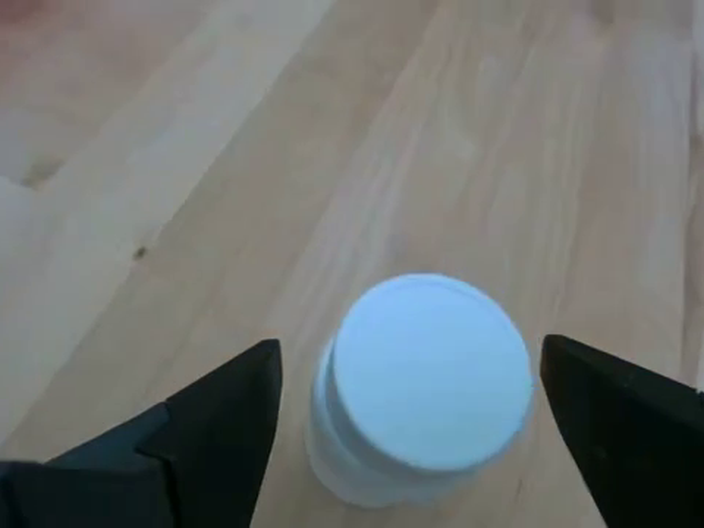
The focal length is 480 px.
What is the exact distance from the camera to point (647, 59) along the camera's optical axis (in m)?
0.27

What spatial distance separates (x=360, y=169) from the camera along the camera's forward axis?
0.20m

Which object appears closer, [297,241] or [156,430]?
[156,430]

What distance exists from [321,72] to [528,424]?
17.4 centimetres

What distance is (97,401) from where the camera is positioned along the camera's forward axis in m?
0.14

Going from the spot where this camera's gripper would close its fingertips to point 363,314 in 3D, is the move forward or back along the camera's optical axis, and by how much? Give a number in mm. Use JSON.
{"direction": "back", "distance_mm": 18}

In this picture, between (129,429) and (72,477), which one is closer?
(72,477)

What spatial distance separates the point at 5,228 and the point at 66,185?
0.03m

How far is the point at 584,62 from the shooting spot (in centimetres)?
25.6

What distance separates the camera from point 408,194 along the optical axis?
0.638 feet

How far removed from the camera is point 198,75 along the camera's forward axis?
21.2 cm

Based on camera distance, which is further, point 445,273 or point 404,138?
point 404,138

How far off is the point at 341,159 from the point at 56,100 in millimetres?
117

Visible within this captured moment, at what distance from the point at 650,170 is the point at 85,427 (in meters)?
0.25

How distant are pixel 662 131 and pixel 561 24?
0.285ft

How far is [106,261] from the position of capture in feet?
0.54

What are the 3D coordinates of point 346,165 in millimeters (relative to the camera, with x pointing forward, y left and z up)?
(198, 2, 41)

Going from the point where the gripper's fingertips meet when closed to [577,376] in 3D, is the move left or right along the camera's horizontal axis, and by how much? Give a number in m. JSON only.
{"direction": "right", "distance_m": 0.030}

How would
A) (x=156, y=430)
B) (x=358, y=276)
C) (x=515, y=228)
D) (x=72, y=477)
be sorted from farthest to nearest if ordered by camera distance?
(x=515, y=228) > (x=358, y=276) > (x=156, y=430) > (x=72, y=477)

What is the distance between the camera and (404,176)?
0.653 ft

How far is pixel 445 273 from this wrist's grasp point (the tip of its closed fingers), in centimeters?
7.5

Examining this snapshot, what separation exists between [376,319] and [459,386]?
2.0cm

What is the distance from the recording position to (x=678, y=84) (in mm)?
258

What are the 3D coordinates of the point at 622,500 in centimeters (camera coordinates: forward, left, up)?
(7.7, -4.6, -4.0)

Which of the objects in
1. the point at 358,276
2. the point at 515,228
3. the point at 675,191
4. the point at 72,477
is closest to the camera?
the point at 72,477

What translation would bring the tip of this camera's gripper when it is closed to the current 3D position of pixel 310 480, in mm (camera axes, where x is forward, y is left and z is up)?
(29, 25, -43)

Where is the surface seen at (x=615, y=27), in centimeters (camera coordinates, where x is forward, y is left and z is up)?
(27.7, -15.7, 14.1)
